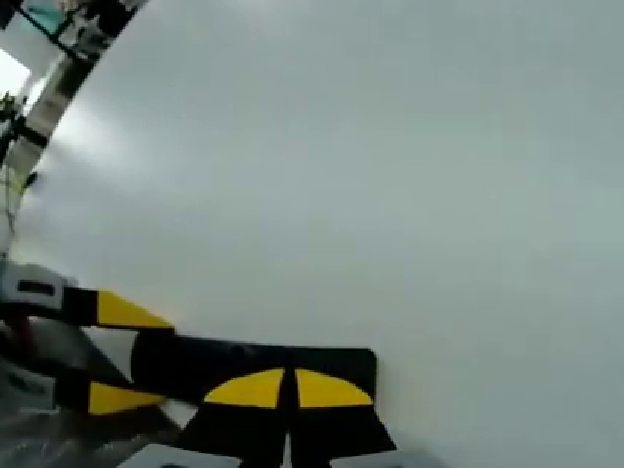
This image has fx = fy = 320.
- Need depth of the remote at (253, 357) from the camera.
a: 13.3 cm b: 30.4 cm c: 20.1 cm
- a: 13.3 cm
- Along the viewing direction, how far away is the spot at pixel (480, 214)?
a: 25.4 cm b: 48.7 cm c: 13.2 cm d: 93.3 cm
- c: 13.2 cm
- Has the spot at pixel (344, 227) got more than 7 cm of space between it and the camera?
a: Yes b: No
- a: Yes
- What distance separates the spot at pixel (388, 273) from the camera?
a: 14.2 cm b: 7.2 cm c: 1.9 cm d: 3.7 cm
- a: 14.2 cm
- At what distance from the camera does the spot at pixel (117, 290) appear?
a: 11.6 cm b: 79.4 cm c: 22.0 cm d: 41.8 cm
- c: 22.0 cm
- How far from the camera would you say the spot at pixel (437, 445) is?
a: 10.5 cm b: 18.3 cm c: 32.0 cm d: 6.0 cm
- a: 10.5 cm
